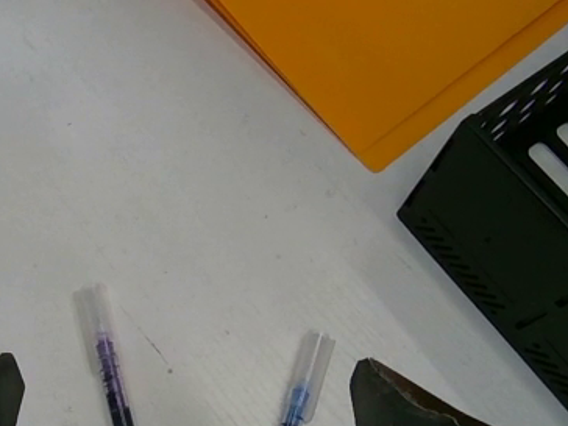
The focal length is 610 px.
> Which is positioned farther from the gripper's fingertips, the orange folder or the blue pen located at [315, 347]?
the orange folder
> Starting at the purple pen located at [94, 305] in the picture, would you move down or up to reach the orange folder?
up
> What direction should the gripper shift laterally to get closer to the purple pen located at [94, 305]?
left
